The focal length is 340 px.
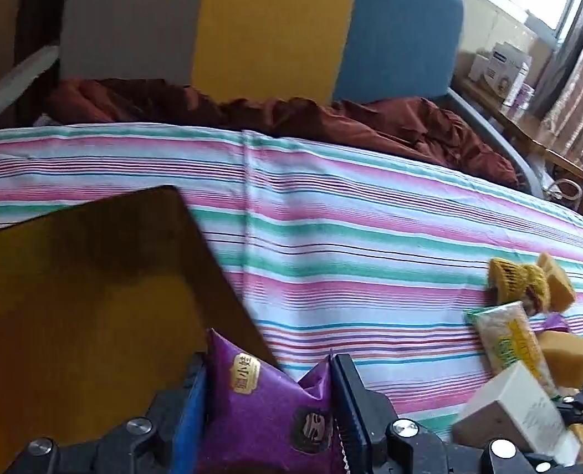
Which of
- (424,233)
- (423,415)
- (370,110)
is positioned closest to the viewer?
(423,415)

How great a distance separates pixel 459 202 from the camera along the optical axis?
1.386 ft

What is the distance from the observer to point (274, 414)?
8.8 centimetres

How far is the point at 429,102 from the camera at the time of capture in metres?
0.612

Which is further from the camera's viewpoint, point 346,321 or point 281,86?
point 281,86

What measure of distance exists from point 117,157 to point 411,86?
0.869m

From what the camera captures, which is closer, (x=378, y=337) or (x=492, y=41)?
(x=378, y=337)

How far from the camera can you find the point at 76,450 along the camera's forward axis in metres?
0.057

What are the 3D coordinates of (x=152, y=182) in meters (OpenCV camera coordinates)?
(-0.130, -0.054, 0.301)

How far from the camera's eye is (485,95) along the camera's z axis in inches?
40.50

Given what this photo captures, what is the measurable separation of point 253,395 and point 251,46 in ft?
2.836

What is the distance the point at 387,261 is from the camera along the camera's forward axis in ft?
0.984

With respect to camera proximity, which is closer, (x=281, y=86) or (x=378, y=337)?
(x=378, y=337)

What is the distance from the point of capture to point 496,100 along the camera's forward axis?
104.8 cm

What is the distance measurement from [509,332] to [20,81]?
0.906 m

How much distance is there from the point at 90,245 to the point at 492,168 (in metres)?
0.758

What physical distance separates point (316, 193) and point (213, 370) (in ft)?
0.867

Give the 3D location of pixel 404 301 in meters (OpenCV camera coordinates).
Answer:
(0.095, 0.053, 0.271)

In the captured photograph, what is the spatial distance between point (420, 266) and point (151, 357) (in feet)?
0.810

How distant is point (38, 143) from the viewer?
0.311m

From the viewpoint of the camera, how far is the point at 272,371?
94 mm

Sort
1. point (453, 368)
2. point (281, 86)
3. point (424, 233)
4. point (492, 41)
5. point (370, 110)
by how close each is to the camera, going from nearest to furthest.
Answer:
point (453, 368) → point (424, 233) → point (370, 110) → point (281, 86) → point (492, 41)

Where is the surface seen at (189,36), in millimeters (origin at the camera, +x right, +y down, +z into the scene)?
(-241, -508, 717)
